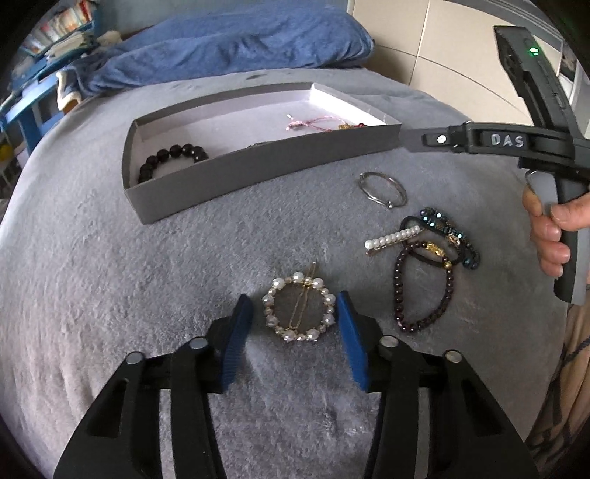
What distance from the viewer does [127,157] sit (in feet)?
0.514

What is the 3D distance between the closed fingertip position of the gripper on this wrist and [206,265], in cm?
5.8

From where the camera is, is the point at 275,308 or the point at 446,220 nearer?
the point at 275,308

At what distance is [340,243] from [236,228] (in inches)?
2.79

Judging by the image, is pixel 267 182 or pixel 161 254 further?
pixel 267 182

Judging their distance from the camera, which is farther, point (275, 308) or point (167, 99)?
point (167, 99)

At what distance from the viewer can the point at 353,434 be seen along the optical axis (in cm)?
7.7

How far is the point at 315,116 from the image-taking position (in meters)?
0.286

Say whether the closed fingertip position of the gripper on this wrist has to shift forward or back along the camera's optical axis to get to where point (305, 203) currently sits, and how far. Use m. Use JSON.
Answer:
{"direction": "forward", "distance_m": 0.041}

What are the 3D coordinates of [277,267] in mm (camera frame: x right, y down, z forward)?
(-10, 14, 135)

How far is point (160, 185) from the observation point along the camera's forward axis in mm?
131

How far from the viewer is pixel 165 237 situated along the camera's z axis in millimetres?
142

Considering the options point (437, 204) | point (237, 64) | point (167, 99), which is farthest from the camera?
point (237, 64)

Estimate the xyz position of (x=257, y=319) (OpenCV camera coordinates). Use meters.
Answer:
(-0.020, 0.040, 0.114)

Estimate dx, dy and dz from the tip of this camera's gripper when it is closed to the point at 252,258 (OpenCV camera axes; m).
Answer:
(-0.026, -0.026, 0.007)

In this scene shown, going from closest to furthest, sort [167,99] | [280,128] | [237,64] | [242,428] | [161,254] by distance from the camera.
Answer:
[242,428]
[161,254]
[280,128]
[167,99]
[237,64]

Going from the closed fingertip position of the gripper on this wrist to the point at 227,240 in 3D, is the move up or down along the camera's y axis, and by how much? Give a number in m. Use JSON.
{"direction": "up", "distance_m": 0.037}

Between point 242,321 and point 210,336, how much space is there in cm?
2.0

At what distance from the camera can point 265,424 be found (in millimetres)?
80

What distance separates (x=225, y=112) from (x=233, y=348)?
31.6 centimetres

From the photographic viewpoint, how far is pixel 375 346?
2.92 inches

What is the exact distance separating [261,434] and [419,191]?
233 mm

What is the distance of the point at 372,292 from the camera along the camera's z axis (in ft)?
0.420

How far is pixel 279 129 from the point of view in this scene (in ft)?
0.825

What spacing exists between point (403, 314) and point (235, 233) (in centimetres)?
11.8

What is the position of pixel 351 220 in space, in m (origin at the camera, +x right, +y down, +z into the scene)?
(0.042, -0.017, 0.164)

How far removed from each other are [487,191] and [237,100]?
1.257 ft
